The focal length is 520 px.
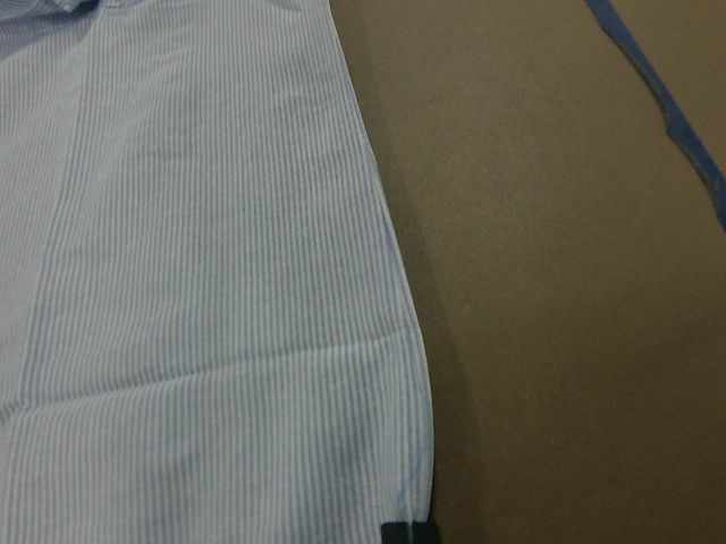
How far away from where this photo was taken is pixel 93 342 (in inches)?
8.34

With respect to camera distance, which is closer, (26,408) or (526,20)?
(26,408)

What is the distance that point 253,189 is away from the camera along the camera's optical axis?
0.231m

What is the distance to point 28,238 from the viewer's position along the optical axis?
24.5cm

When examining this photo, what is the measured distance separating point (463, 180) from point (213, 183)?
0.112 meters

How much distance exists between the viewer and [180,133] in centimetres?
25.6

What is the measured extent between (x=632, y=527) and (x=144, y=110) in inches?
10.72

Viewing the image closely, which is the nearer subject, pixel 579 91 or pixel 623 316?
pixel 623 316

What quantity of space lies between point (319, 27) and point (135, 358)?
0.184 meters

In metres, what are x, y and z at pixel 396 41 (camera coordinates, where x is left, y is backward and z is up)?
(-0.016, -0.256, 0.112)

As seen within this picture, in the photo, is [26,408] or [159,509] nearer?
[159,509]

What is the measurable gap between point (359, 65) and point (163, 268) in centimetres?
13.2

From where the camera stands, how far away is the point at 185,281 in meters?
0.216

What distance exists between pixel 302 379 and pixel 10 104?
24.6 cm

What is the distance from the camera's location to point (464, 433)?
168 mm

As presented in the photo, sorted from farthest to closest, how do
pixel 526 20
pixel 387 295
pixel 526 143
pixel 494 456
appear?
pixel 526 20
pixel 526 143
pixel 387 295
pixel 494 456

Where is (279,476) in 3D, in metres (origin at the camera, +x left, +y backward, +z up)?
(0.028, -0.172, -0.068)

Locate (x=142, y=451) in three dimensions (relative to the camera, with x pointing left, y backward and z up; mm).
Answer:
(79, -186, -64)

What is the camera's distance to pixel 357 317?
192mm

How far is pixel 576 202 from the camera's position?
0.646ft

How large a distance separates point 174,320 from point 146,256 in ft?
0.121

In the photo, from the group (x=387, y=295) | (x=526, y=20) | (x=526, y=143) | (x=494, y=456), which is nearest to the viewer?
(x=494, y=456)

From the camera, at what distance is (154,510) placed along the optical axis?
176 millimetres
